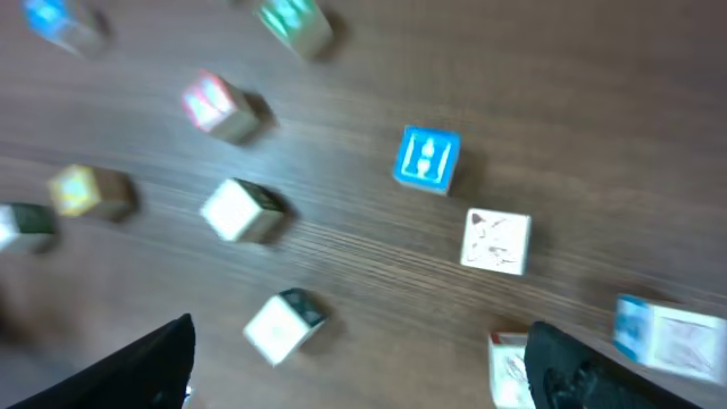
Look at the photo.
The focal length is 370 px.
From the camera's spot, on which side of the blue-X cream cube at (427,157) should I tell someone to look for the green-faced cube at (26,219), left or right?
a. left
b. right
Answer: a
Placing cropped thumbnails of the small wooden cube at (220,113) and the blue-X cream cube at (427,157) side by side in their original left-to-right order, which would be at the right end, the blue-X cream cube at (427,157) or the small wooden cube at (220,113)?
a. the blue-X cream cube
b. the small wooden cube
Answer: a
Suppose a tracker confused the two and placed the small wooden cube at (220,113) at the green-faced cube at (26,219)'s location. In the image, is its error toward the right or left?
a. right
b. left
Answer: b
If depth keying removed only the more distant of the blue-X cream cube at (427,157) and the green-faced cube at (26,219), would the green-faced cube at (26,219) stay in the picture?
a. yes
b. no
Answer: b
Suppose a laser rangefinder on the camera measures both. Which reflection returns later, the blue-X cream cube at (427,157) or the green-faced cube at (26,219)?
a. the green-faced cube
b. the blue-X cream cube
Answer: a
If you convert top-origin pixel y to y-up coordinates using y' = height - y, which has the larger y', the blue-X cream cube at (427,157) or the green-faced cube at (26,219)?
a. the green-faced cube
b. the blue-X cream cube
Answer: b
